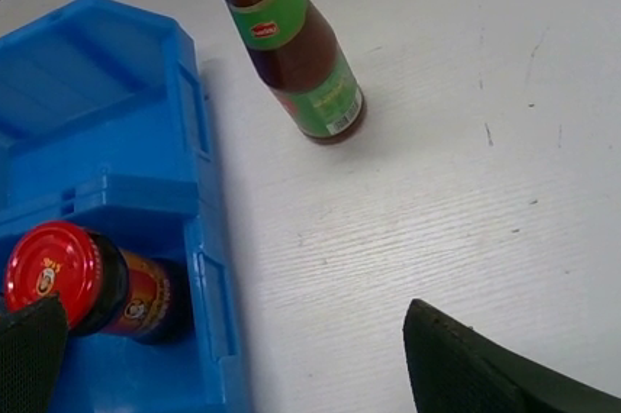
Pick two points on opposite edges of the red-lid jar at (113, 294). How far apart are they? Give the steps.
Physical span: about 12.7 cm
Edges: (11, 254), (183, 322)
Span in pixels = sqrt((183 - 11)^2 + (322 - 254)^2) = 185 px
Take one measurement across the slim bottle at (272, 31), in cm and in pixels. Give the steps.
Physical span: about 4.4 cm
Edges: (245, 46), (316, 8)
Span in pixels = sqrt((316 - 245)^2 + (46 - 8)^2) = 81 px
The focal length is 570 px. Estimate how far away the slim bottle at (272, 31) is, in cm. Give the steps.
Distance = focal length * physical span / span in pixels = 570 * 4.4 / 81 = 31.0 cm
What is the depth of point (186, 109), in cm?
42.4
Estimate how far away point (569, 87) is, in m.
0.370
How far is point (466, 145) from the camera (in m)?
0.387
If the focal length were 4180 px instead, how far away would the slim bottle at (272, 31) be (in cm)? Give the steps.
Distance = focal length * physical span / span in pixels = 4180 * 4.4 / 81 = 227.1 cm
